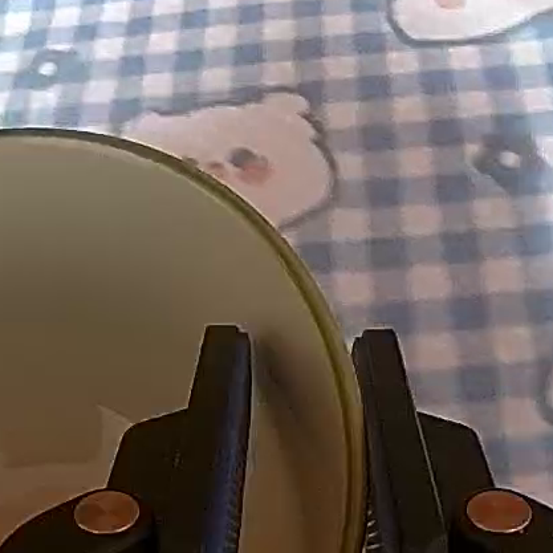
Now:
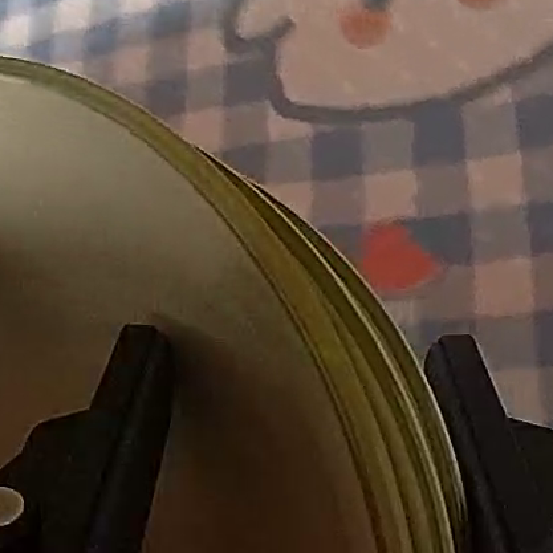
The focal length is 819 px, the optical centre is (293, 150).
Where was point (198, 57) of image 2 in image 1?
[514, 425]
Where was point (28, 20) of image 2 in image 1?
hidden
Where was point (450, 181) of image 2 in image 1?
out of view
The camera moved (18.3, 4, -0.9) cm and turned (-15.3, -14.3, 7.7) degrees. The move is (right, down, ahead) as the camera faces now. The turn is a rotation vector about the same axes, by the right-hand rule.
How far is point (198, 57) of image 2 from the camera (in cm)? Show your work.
Match in image 1: (514, 425)
Lens distortion: too large to triangulate
Depth: about 26.4 cm
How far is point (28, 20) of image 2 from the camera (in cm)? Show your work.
Match in image 1: hidden, so can't triangulate
Depth: about 30.6 cm
